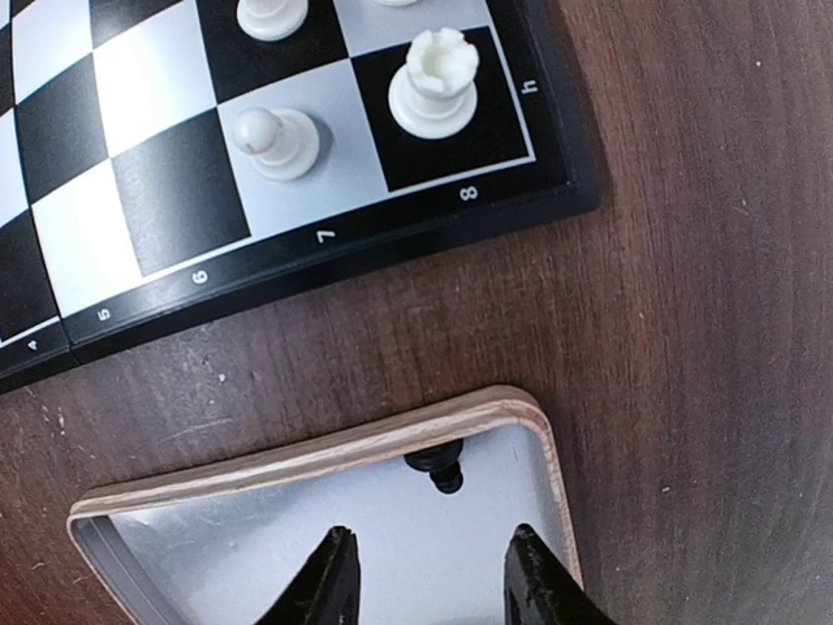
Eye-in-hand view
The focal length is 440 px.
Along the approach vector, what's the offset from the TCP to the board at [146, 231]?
Approximately 2.7 cm.
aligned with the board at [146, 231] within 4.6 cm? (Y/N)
N
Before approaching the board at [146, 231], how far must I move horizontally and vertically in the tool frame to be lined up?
6.7 cm to the left; 6.8 cm up.
